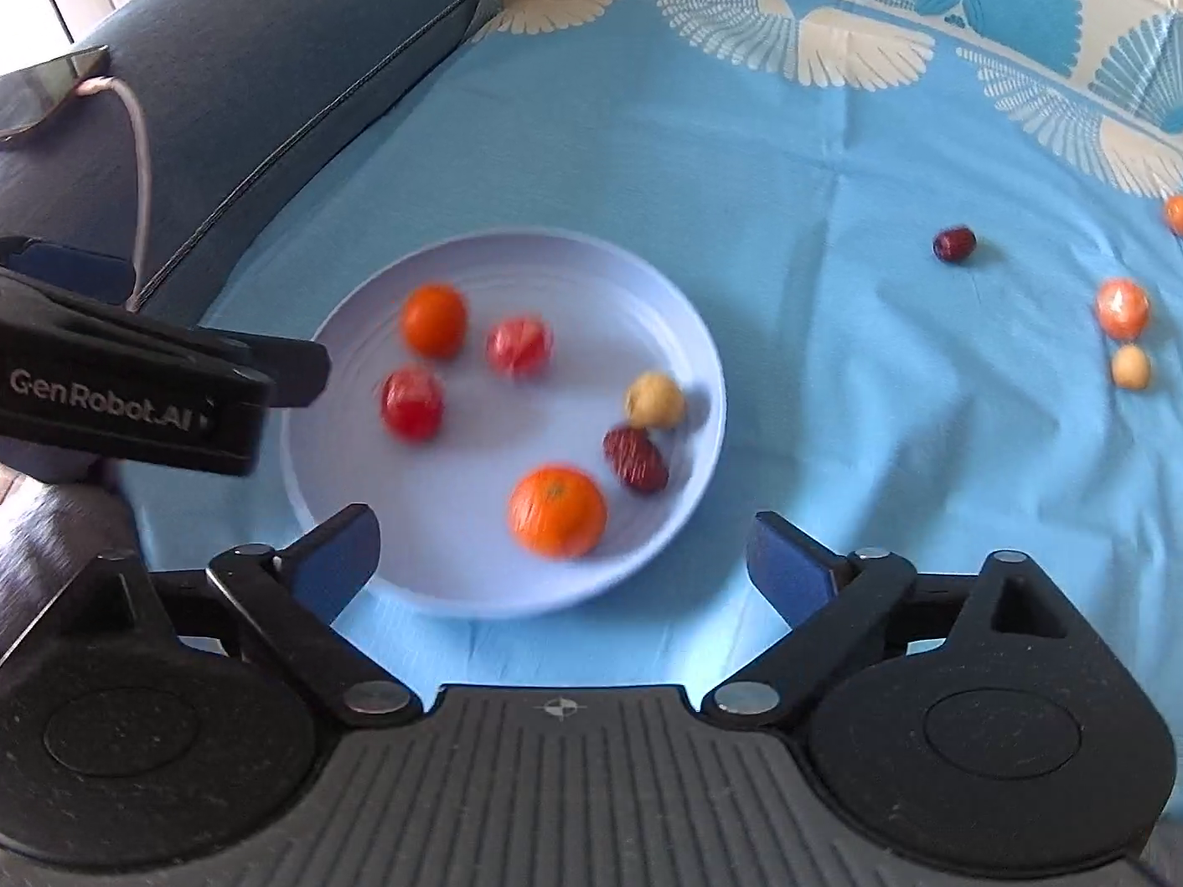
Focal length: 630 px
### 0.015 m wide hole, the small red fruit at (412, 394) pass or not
nope

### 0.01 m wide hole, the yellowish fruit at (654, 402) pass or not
nope

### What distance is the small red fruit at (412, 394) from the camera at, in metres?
0.271

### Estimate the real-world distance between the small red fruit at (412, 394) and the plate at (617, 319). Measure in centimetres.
10.5

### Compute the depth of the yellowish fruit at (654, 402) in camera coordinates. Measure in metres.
0.267

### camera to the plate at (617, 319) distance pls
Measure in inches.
12.0

